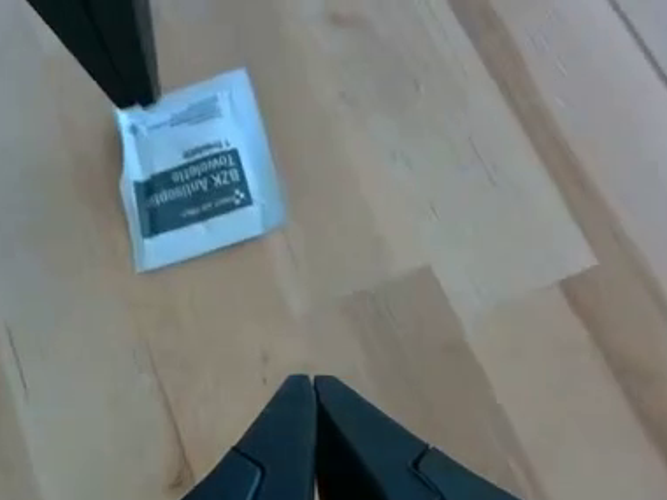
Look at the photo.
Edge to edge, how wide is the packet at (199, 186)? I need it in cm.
Roughly 5.0 cm.

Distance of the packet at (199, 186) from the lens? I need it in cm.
Somewhere near 18.2 cm.

